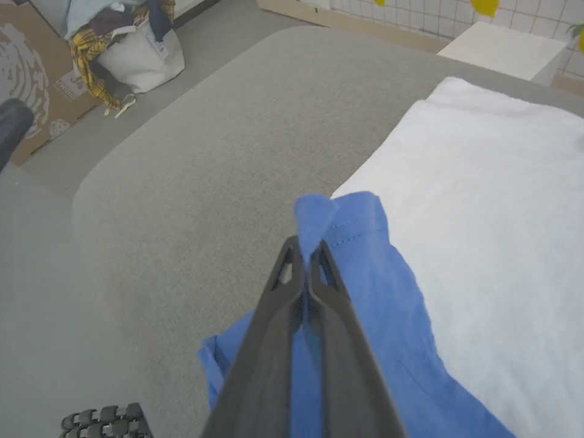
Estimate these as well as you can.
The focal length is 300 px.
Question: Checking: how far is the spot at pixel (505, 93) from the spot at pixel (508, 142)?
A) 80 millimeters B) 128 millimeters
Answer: A

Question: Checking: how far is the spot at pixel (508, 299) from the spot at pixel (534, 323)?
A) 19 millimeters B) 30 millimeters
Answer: A

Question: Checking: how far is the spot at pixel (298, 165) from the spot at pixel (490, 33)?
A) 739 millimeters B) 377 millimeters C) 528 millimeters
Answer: A

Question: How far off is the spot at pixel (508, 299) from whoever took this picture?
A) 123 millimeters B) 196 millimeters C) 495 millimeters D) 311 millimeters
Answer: B

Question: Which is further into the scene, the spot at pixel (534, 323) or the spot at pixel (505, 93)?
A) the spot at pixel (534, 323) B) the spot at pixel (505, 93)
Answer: B

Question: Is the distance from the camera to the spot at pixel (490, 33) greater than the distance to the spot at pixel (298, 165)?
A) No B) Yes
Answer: B

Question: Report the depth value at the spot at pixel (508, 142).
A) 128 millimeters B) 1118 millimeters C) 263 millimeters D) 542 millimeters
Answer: C

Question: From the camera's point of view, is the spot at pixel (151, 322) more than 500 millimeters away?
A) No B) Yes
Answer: A

